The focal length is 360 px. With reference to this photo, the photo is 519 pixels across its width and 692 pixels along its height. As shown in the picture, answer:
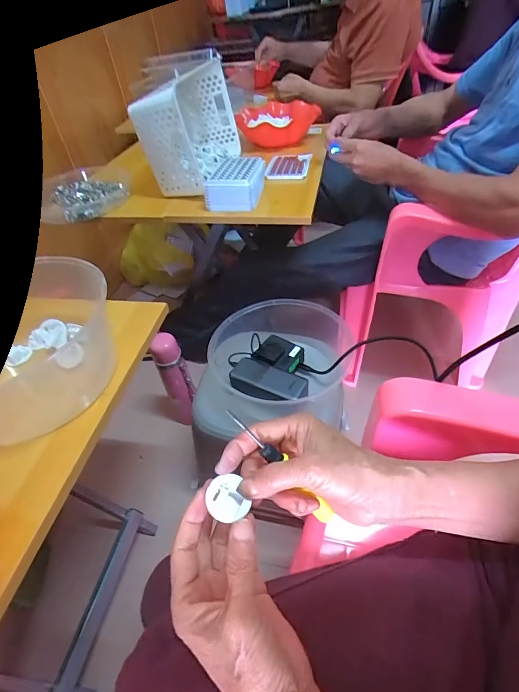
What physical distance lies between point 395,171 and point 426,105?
1.095ft

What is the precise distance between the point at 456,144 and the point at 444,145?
2.5 centimetres

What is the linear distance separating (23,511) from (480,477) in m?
0.388

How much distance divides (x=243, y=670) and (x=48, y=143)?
51.26 inches

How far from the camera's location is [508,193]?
1.842ft

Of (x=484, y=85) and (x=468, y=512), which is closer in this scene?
(x=468, y=512)

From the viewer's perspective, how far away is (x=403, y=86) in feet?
4.757

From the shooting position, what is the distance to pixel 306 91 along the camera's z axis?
1197 mm

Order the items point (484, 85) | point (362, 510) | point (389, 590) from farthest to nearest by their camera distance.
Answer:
1. point (484, 85)
2. point (389, 590)
3. point (362, 510)

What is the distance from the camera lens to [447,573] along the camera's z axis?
0.981 feet

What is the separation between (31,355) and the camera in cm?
47.1

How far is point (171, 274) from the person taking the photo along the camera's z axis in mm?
1271

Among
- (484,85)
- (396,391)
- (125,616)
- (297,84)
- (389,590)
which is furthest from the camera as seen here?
(297,84)

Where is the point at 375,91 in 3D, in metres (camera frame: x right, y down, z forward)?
(0.371, -0.810, 1.152)

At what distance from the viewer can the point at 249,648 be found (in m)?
0.205

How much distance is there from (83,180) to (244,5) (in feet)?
4.526

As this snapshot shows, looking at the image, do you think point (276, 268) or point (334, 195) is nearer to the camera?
point (276, 268)

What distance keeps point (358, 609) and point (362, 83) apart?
1285 mm

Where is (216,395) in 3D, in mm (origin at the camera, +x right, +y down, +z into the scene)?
(-72, 84, 615)

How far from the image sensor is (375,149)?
0.707 metres

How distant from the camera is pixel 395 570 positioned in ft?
1.004

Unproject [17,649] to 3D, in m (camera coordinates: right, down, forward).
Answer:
(-0.430, 0.538, 0.643)
